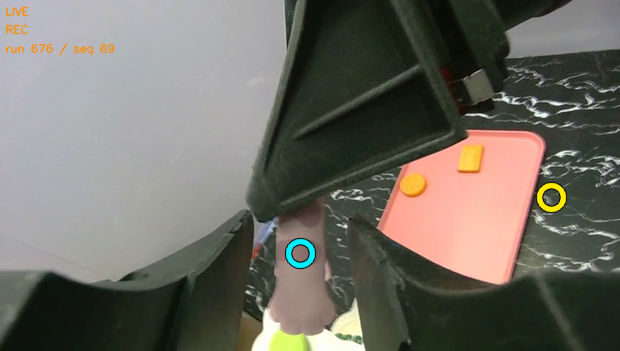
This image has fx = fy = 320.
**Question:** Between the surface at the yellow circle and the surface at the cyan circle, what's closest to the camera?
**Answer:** The surface at the cyan circle

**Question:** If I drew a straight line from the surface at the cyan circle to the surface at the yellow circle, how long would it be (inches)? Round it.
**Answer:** 20 inches

